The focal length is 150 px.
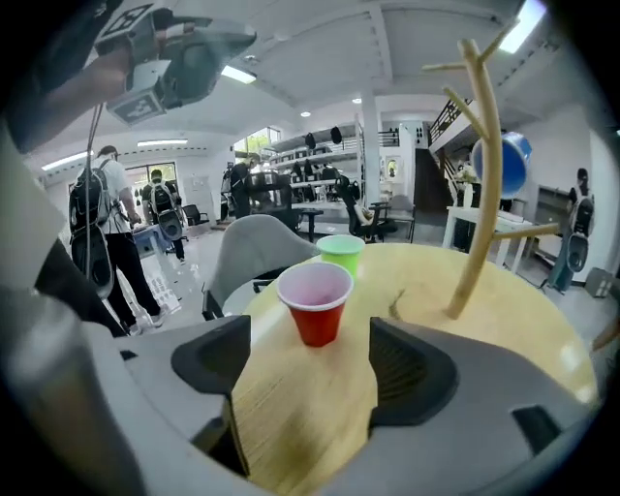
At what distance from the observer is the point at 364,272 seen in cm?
26.9

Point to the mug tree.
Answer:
(489, 184)

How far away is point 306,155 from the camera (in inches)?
93.13

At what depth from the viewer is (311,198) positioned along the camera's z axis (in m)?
2.518

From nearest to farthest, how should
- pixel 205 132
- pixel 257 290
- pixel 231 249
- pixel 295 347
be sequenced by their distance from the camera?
pixel 295 347
pixel 231 249
pixel 257 290
pixel 205 132

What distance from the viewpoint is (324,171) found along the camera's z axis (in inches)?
96.78

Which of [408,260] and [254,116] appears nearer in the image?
[408,260]

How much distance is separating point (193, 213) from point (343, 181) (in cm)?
441.0

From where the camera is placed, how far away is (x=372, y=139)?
2060 mm

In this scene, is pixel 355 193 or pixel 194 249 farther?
pixel 194 249

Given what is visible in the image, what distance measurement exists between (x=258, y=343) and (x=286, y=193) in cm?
132.4

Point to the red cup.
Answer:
(316, 300)

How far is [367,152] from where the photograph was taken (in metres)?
2.146

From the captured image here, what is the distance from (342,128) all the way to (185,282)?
10.447ft

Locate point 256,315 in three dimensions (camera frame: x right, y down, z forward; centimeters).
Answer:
(-7.6, 10.1, 19.8)

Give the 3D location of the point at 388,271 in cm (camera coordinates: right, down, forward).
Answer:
(15.5, 4.9, 25.9)

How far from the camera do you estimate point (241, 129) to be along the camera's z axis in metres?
3.223

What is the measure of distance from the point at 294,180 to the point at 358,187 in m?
1.406

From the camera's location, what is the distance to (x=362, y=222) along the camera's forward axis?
1.690 meters

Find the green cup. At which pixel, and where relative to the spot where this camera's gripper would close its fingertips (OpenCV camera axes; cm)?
[339, 251], offset (5.0, -4.6, 9.1)
